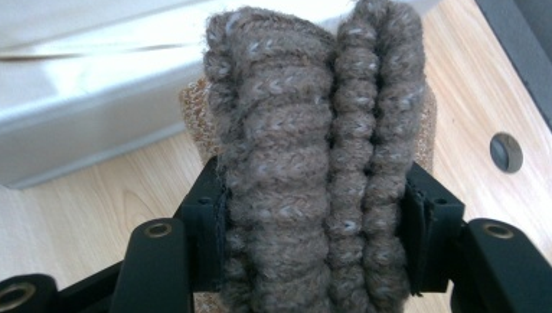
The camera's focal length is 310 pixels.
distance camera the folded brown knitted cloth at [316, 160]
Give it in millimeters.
About 72 mm

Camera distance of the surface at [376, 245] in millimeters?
About 77 mm

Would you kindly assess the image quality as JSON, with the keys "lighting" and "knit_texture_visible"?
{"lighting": "bright", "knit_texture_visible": true}

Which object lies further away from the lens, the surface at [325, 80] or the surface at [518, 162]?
The surface at [518, 162]

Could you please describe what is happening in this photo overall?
A folded, chunky ribbed knit item is positioned between the black jaws of a gripper. Beneath it are a tan, speckled piece of material and a light wood-look surface with a round hole in it. A pale, smooth-sided object sits at the upper left.

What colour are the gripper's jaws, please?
Black

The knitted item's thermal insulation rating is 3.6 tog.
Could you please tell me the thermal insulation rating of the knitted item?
3.6 tog

